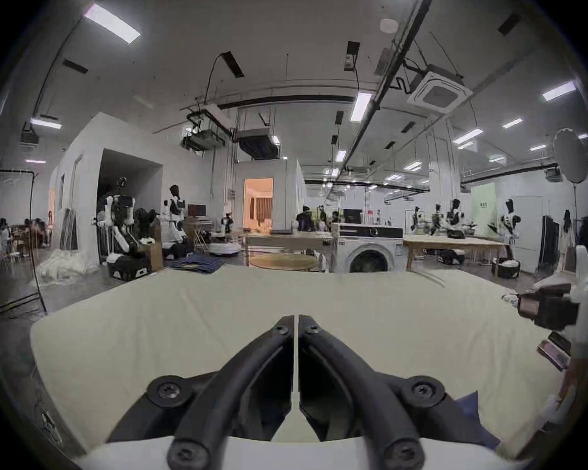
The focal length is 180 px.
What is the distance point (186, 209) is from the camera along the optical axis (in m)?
4.727

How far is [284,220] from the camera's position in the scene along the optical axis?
639.9 centimetres

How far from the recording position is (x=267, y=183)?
21.525 ft

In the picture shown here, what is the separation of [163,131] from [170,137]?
48.9cm

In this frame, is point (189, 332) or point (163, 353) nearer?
point (163, 353)

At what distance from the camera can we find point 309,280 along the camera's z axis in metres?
0.891

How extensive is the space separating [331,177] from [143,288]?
8.751 metres

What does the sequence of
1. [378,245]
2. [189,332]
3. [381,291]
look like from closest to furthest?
[189,332], [381,291], [378,245]

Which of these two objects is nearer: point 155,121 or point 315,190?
point 155,121

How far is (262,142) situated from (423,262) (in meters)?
5.557

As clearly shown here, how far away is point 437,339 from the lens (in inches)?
12.99

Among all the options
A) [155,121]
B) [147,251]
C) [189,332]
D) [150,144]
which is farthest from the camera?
[155,121]

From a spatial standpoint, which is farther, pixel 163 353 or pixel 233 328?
pixel 233 328

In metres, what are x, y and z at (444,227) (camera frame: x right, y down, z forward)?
(4.238, -0.230, 3.912)

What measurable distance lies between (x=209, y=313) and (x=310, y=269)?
4.027 ft

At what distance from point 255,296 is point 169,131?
6.968 meters

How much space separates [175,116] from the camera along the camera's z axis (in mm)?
4430

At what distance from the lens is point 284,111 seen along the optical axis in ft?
19.597

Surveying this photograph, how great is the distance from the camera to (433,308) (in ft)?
1.635

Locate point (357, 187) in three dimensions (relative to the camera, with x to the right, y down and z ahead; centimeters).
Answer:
(291.4, -219.3, 781.2)

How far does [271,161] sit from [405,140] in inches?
266.77

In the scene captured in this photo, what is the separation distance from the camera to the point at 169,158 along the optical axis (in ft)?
12.960

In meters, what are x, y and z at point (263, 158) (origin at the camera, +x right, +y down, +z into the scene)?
(-1.115, -2.830, 6.219)
